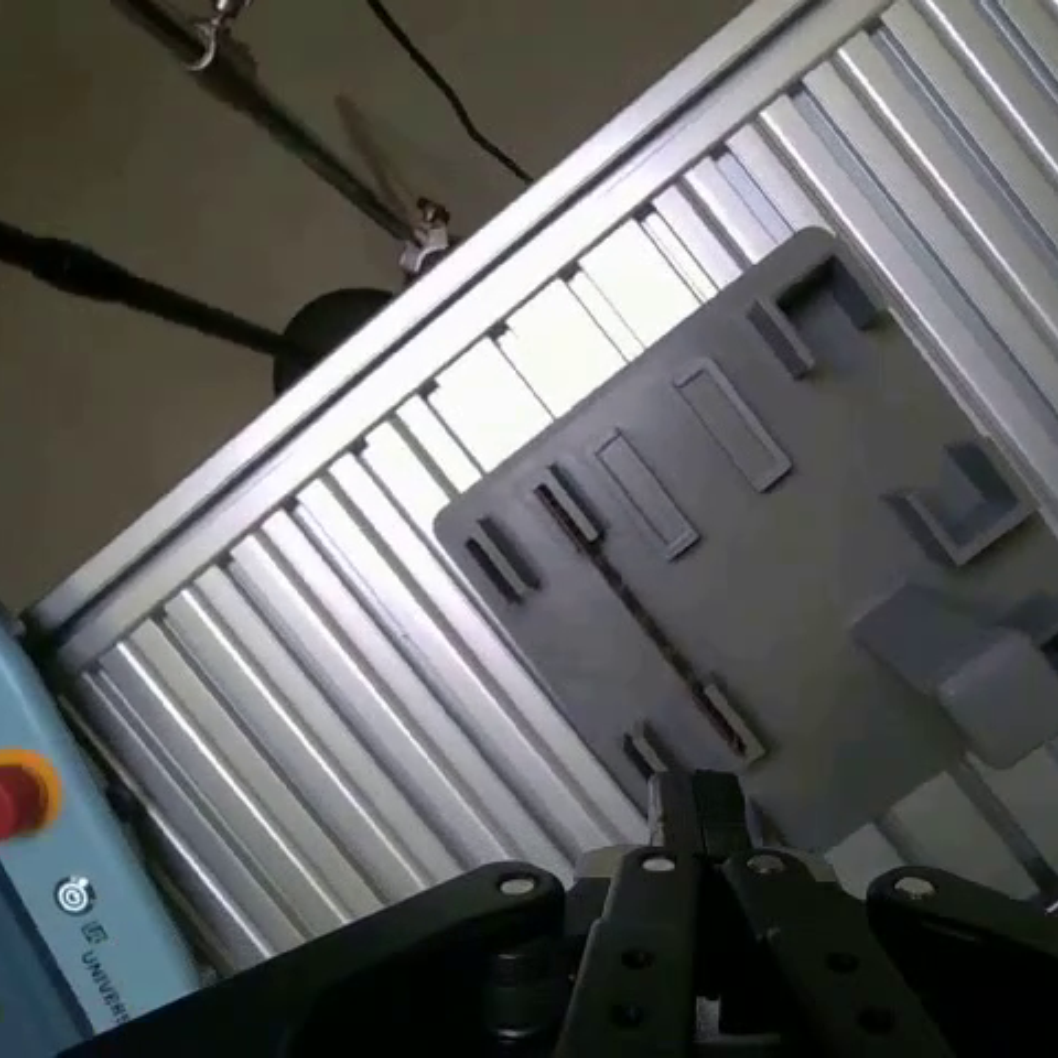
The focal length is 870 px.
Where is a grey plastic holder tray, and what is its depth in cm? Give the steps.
Position in the image: (693, 552)
Opposite edges: (624, 373), (927, 780)
Span in pixels = sqrt((927 - 624)^2 + (780 - 373)^2) = 507 px
True span: about 21.4 cm
Distance = focal length * true span / span in pixels = 870 * 21.4 / 507 = 36.7 cm
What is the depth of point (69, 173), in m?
1.139
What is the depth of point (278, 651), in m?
0.385
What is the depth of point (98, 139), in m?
1.133
